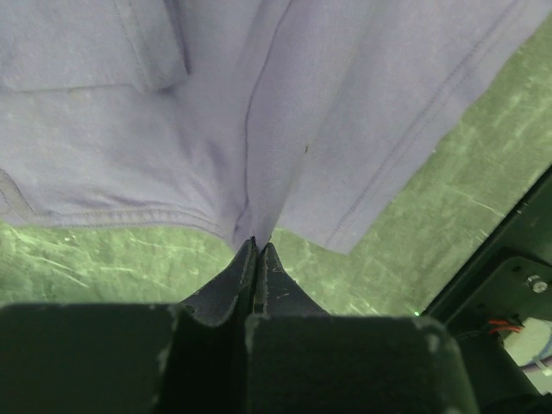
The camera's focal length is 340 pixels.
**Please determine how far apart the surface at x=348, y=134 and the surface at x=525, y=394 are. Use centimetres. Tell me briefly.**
I get 21.8cm.

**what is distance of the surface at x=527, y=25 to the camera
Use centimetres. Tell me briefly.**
16.9cm, roughly.

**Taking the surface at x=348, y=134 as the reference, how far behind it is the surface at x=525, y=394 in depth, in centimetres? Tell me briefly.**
Roughly 4.1cm.

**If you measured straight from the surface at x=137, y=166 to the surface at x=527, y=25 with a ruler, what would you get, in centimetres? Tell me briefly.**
21.5cm or so.

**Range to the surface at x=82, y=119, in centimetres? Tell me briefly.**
It's about 16.9cm away.

